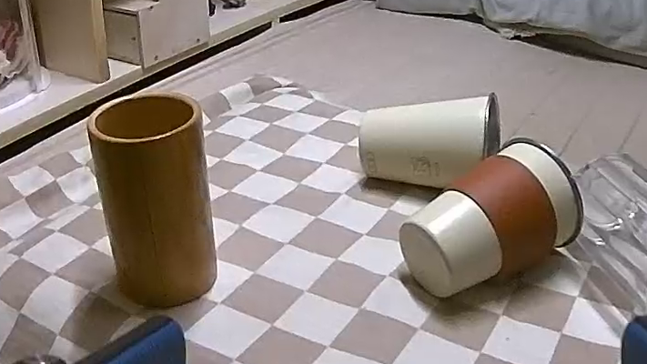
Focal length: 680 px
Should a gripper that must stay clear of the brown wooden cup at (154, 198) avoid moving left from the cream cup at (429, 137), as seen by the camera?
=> yes
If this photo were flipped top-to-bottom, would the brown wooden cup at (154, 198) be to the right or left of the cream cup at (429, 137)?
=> left
